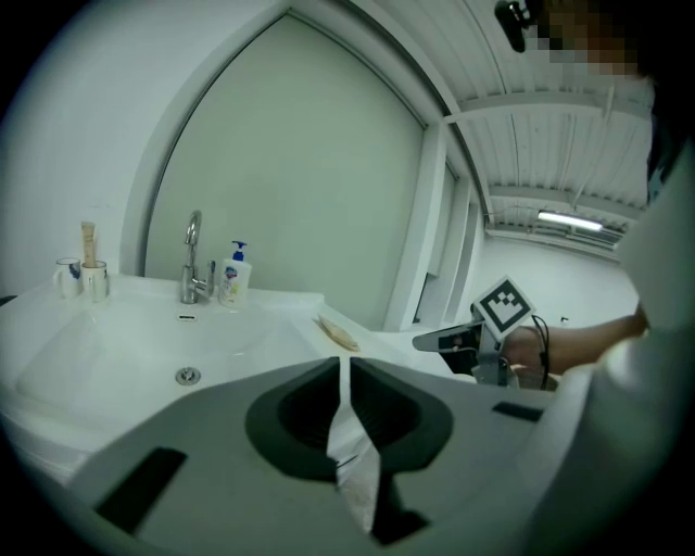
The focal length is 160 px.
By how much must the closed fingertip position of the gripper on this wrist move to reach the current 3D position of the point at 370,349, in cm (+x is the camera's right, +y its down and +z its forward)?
(5.6, 14.5, 32.7)

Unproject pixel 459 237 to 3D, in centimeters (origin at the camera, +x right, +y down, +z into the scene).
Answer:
(144.1, -53.3, 184.1)

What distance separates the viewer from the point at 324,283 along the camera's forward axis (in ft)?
2.941

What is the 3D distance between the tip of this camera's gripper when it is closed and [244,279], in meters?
0.448

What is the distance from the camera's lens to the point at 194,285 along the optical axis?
1.153 ft

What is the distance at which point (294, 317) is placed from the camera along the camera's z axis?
1.764 ft

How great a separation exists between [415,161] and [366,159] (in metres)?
0.649

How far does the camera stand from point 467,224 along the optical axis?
7.882 feet

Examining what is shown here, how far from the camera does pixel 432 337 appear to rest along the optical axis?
23.2cm

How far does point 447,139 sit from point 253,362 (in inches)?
92.82

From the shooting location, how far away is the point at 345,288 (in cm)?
101.2

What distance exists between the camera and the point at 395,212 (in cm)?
116.6

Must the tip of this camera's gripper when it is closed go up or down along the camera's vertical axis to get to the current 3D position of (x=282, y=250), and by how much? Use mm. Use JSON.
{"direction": "up", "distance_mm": 182}

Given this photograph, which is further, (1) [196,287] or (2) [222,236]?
(2) [222,236]

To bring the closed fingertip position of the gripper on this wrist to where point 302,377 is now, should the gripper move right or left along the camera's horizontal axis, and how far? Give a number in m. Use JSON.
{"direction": "left", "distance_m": 0.031}

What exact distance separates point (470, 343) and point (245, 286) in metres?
0.544

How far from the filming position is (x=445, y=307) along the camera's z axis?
1.892m

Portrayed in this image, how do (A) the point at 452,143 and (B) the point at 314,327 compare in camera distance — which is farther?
(A) the point at 452,143

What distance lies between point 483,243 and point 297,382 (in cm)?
440.1

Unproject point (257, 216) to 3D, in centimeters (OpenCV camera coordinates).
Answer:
(-37.0, -25.5, 60.1)

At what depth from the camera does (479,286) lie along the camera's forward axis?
3.071 metres

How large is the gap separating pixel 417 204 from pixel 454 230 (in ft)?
3.305

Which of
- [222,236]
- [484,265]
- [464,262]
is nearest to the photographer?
[222,236]

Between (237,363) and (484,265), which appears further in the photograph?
(484,265)

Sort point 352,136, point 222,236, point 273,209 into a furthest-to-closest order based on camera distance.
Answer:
point 352,136 > point 273,209 > point 222,236

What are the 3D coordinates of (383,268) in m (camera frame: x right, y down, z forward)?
(0.271, -0.074, 1.214)

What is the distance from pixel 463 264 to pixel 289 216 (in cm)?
280.6
